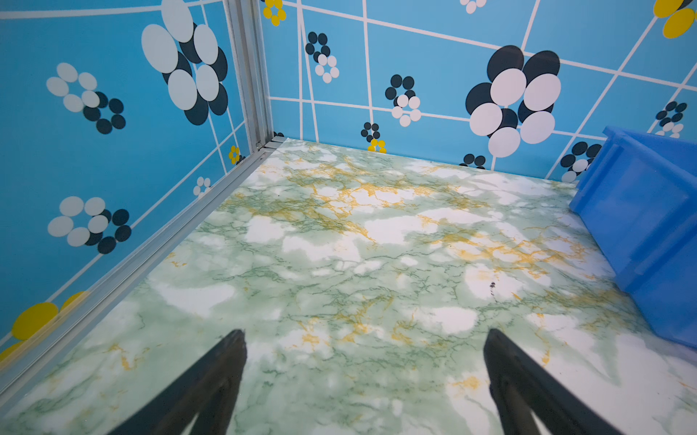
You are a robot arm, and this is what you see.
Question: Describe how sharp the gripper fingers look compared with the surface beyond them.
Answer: The gripper fingers are blurred, while the surface beyond them is fairly sharp.

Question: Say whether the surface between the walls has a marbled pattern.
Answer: Yes, it does.

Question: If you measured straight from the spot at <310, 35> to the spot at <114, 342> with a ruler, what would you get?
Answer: 42.8 cm

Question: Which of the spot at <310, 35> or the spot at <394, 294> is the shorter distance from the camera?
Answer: the spot at <394, 294>

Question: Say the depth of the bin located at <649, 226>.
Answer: 24.3 cm

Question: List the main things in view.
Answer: Marbled surface, patterned walls, blue bin, gripper fingers

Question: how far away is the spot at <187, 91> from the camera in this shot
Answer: 32.0 cm

